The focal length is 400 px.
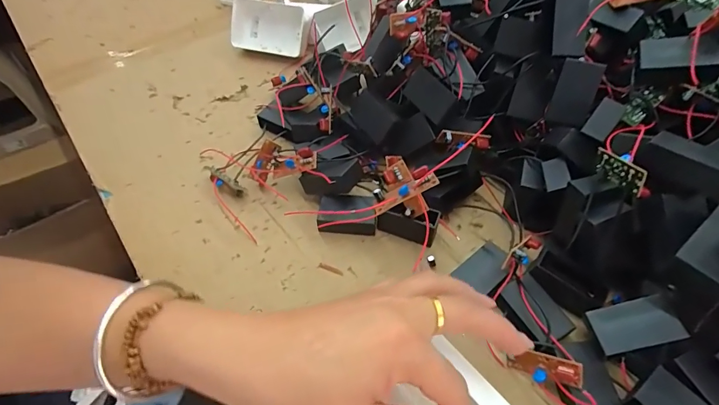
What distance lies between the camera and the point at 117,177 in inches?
14.73

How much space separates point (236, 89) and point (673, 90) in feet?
1.326

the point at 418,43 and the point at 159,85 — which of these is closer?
the point at 418,43

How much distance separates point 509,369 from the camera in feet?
0.880

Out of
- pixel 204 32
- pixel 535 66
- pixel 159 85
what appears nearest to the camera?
pixel 535 66

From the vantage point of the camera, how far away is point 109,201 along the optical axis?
14.18 inches

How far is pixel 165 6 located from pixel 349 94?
1.245ft

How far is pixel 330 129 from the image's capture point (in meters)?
0.371

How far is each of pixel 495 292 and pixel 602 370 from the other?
0.079 metres

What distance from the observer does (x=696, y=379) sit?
22.8 centimetres

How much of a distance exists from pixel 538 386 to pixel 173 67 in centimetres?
48.7

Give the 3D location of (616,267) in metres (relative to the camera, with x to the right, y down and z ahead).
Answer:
(0.173, 0.044, 0.270)

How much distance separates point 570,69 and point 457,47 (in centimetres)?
9.5

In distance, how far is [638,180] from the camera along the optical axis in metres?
0.232

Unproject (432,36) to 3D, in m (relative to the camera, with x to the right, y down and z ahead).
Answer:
(0.064, -0.147, 0.354)

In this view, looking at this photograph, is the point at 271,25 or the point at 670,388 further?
the point at 271,25

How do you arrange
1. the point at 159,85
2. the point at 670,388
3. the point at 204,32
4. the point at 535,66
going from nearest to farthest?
the point at 670,388, the point at 535,66, the point at 159,85, the point at 204,32

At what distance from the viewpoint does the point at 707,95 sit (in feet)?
0.917

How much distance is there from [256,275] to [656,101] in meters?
0.327

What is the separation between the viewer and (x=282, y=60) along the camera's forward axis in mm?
482

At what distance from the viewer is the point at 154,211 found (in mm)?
356

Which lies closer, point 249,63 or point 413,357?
point 413,357

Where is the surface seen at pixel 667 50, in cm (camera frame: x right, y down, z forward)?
(22.3, -11.0, 28.8)
